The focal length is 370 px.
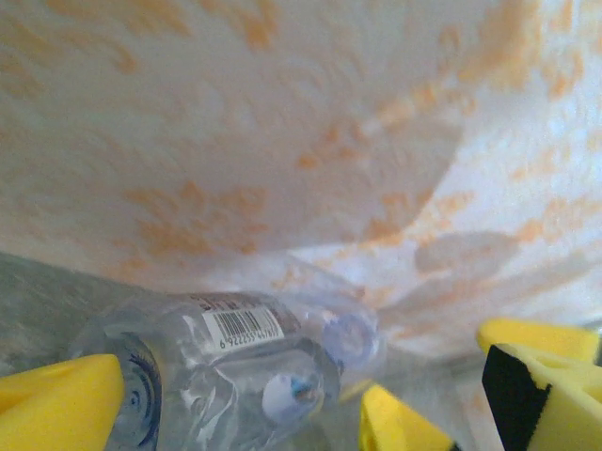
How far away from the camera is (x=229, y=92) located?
8.9 cm

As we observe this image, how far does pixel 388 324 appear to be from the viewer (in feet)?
1.012

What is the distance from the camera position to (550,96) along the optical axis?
0.369ft

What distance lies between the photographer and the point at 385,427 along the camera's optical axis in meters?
0.210

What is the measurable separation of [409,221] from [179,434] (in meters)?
0.122

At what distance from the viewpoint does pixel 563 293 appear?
1.112ft

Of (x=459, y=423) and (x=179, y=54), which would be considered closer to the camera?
(x=179, y=54)

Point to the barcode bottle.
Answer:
[227,377]

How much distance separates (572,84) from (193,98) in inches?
4.34

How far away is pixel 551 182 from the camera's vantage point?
158 millimetres

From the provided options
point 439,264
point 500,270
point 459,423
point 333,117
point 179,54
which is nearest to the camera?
point 179,54

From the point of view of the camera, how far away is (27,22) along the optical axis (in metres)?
0.068

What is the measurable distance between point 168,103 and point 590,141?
0.149m

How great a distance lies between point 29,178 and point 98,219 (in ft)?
0.078

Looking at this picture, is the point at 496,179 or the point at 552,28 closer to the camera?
the point at 552,28

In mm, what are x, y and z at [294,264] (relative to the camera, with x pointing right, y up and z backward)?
(-1, -18, -175)

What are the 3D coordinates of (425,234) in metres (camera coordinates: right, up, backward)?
(0.062, -0.004, -0.177)

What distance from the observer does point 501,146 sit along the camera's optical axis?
12.9 cm
